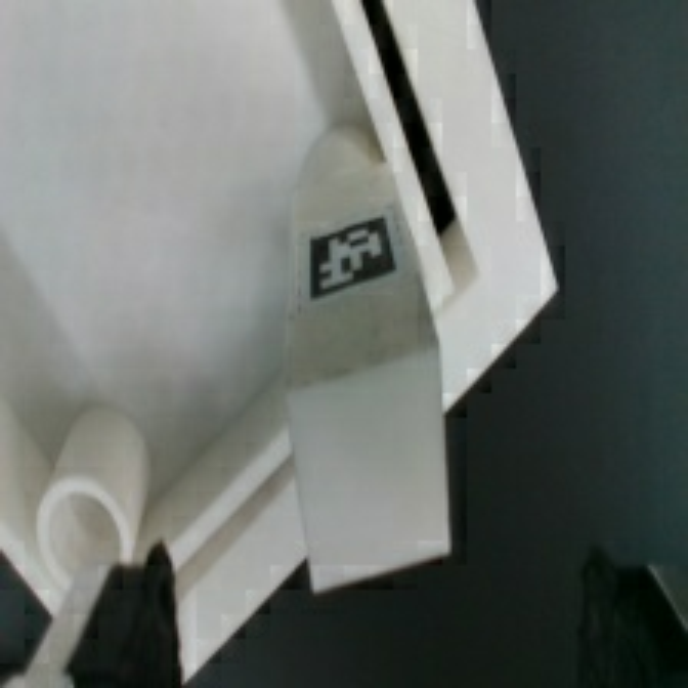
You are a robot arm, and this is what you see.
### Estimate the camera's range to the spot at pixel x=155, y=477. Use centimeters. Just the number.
19.6

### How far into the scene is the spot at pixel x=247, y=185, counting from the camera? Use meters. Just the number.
0.168

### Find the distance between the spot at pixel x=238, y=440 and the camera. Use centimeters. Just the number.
18.4

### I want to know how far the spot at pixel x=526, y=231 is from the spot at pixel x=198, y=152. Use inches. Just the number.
4.2

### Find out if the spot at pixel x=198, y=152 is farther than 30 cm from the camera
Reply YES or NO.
NO

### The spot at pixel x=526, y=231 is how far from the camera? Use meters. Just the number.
0.149

